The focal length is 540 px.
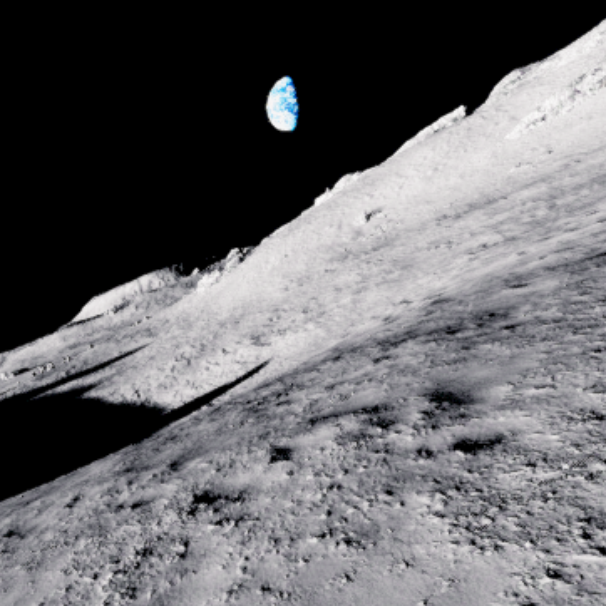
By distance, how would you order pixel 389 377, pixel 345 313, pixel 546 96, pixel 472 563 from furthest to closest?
pixel 546 96 → pixel 345 313 → pixel 389 377 → pixel 472 563

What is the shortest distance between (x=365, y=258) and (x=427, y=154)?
27759 mm

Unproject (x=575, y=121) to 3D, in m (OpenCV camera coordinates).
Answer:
(25.89, -17.21, 60.34)

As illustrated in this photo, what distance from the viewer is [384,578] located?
10.4 feet

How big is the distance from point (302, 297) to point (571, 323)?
47.6 m

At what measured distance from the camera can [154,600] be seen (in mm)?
3749

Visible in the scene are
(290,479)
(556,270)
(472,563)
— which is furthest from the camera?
(556,270)

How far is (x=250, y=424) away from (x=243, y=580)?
17.9ft

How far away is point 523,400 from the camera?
5.14 m

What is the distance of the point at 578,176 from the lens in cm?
4242

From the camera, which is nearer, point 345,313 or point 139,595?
point 139,595

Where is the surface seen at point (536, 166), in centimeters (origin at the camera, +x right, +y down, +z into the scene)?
(2134, -1233, 5691)

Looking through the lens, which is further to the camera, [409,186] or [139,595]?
[409,186]

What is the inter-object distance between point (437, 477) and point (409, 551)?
0.97 meters

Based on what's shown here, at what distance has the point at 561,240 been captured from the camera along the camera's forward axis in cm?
1788

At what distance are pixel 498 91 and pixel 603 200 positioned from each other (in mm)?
64346

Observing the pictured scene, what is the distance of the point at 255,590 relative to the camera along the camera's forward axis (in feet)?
11.3

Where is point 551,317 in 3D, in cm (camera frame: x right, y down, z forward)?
(330, 27, 798)

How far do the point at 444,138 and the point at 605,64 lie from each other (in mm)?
20887

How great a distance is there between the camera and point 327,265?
218ft

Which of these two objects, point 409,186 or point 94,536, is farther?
point 409,186

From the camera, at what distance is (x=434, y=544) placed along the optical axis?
3.36 metres

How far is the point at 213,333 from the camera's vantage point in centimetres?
6064
